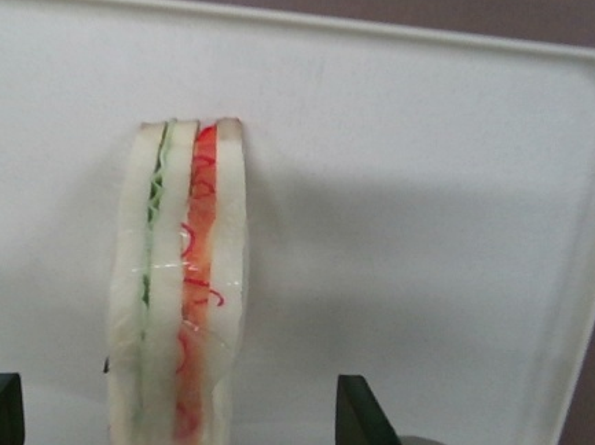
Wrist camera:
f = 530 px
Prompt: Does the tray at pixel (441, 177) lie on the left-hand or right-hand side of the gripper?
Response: right

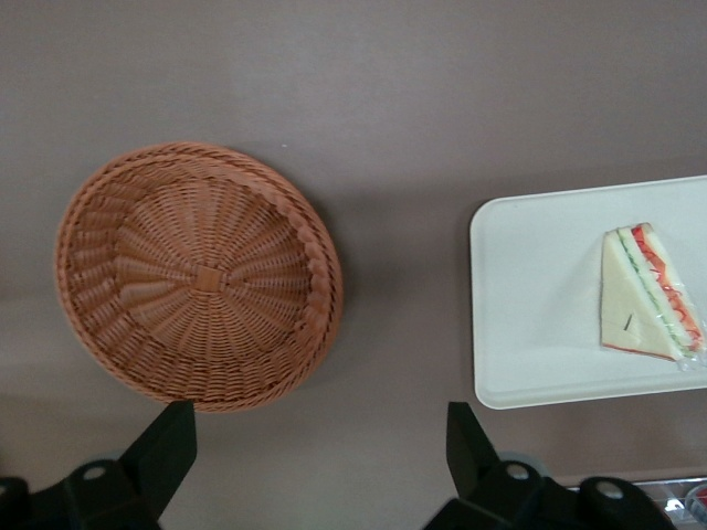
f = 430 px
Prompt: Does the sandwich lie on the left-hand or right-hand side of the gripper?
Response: right

